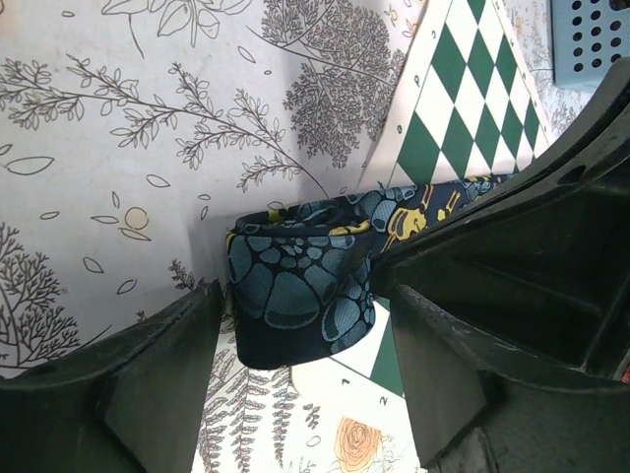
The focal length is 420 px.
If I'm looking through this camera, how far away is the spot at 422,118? about 0.254m
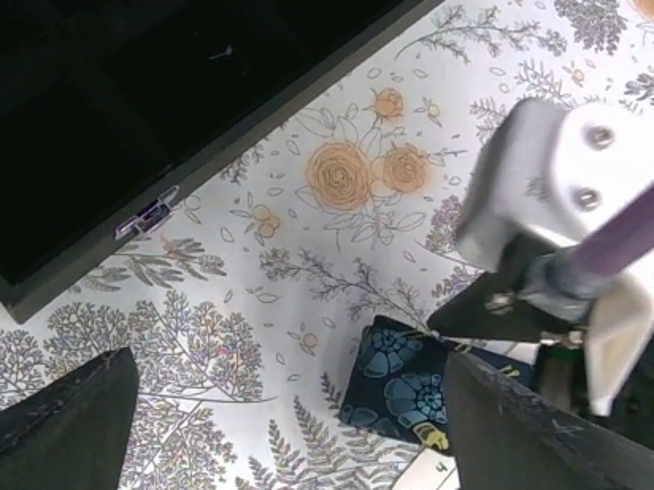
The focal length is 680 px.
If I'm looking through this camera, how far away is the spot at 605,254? about 0.142m
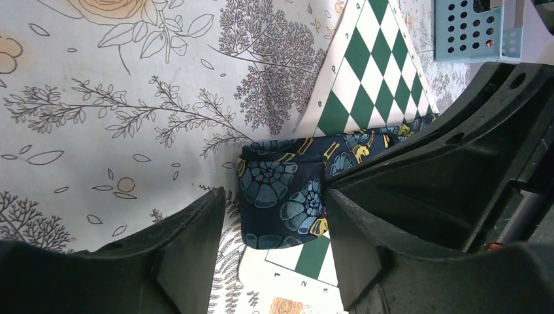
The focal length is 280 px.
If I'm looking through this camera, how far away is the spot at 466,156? about 0.135m
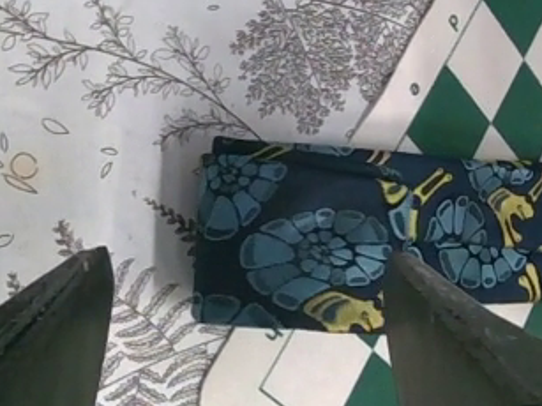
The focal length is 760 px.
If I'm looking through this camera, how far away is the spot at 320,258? about 0.211m
